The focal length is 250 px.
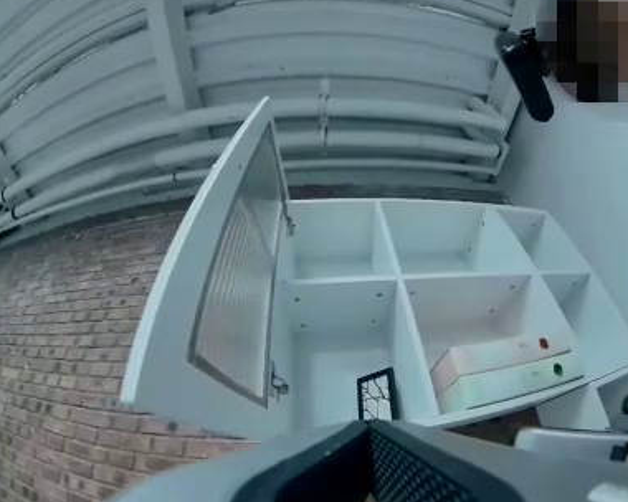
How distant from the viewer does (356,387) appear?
1.884ft

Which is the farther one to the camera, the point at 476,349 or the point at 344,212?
the point at 344,212

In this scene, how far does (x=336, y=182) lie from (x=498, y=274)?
3.479 feet

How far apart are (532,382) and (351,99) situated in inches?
49.12

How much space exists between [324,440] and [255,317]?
0.292 m

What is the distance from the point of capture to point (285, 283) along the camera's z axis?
0.551 m

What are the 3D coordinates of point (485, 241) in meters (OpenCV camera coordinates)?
(0.593, -0.053, 0.756)

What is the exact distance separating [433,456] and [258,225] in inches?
16.35

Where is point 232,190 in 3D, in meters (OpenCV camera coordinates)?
(-0.106, -0.080, 0.329)

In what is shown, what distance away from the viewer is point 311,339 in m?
0.681

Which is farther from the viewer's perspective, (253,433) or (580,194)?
(580,194)

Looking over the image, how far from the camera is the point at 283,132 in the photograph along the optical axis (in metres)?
1.216

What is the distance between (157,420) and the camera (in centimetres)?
59.2

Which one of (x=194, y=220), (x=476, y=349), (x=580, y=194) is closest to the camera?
(x=194, y=220)

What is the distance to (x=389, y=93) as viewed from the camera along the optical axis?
4.500ft

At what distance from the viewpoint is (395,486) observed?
6.5 cm

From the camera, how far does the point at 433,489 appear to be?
0.048 metres

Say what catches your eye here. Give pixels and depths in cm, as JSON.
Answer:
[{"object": "door", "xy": [228, 286], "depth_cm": 28.6}, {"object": "open white shelf cabinet", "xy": [405, 279], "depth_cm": 53.8}]
